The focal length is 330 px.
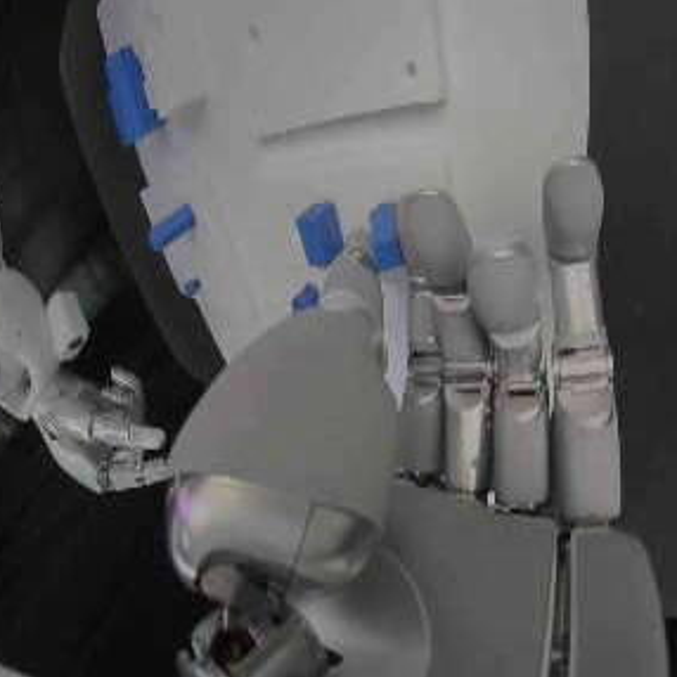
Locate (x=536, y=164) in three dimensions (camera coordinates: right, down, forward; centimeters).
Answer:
(6.7, -4.7, 8.9)

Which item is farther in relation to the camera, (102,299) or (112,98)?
(102,299)

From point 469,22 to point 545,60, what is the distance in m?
0.027

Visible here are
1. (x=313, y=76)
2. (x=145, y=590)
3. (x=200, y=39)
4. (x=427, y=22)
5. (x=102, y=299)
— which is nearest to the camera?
(x=427, y=22)

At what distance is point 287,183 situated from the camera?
158mm

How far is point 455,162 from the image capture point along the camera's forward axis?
0.107 m

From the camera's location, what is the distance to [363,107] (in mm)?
109

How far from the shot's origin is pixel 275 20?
110 millimetres

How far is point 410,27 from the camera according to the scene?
0.273ft

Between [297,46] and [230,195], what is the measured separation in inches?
4.52

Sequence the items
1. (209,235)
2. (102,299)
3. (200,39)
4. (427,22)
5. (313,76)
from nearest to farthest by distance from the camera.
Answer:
(427,22)
(313,76)
(200,39)
(209,235)
(102,299)

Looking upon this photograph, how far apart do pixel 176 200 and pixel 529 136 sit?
0.845ft

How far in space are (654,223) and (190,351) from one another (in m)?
0.631

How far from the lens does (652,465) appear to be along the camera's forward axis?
0.381ft

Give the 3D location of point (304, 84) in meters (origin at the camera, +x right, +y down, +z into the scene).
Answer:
(-0.017, -0.086, 0.119)

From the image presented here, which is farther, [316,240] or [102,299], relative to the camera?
[102,299]

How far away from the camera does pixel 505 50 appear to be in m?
0.075

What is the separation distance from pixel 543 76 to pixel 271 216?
15.1cm

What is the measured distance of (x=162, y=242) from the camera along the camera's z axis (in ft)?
0.720

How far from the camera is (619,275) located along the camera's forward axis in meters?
0.089

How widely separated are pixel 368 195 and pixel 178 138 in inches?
7.13

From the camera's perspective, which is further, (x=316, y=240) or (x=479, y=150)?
(x=316, y=240)

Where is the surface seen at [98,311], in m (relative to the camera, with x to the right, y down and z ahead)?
(-0.986, -0.064, 1.120)
